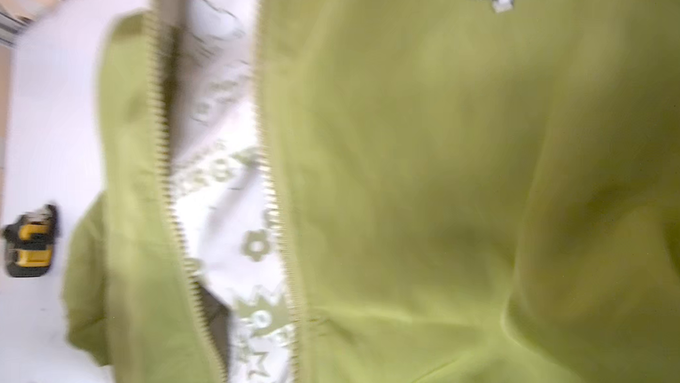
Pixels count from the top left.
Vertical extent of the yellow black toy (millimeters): 34
